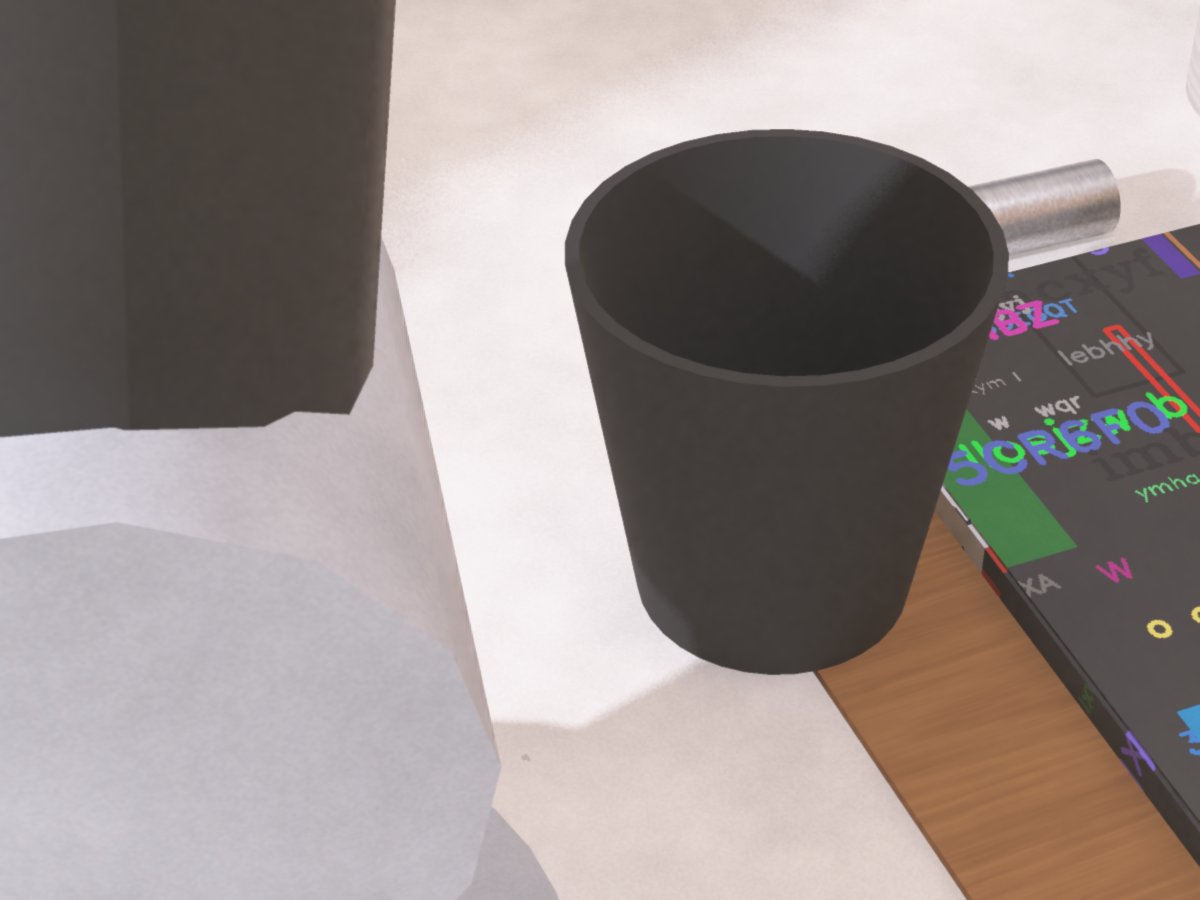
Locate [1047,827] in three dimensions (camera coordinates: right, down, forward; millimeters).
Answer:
(90, 76, 421)

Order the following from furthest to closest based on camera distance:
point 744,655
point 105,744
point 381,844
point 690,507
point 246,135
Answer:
point 744,655 → point 690,507 → point 381,844 → point 105,744 → point 246,135

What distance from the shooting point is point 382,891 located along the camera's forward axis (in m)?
0.265

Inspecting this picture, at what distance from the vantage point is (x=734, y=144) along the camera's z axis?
449 millimetres

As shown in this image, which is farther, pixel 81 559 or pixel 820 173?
pixel 820 173

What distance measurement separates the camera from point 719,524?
41.9 centimetres

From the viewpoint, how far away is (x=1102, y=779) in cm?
43.0

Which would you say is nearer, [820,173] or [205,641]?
[205,641]

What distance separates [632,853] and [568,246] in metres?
0.123

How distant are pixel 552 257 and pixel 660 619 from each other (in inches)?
5.97

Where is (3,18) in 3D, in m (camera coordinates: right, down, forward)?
(-0.056, -0.041, 0.197)

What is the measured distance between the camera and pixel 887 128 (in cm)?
62.5

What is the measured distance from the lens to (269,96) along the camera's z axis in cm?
21.4

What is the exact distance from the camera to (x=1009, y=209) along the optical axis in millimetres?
559

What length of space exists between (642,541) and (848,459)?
60 millimetres

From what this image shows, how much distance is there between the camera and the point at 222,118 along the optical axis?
21.2cm

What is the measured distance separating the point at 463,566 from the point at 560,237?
0.441 feet

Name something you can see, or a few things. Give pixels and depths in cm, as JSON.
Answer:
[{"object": "cup", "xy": [770, 465], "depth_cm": 40.2}]
